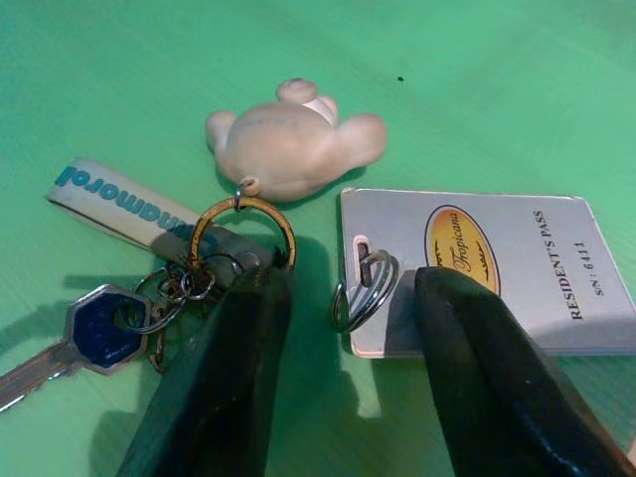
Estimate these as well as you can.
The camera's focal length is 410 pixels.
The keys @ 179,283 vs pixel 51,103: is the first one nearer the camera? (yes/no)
yes
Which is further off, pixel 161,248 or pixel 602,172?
pixel 602,172
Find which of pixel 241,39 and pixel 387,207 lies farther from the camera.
pixel 241,39
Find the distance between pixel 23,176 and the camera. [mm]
126 millimeters
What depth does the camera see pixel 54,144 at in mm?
134 millimeters
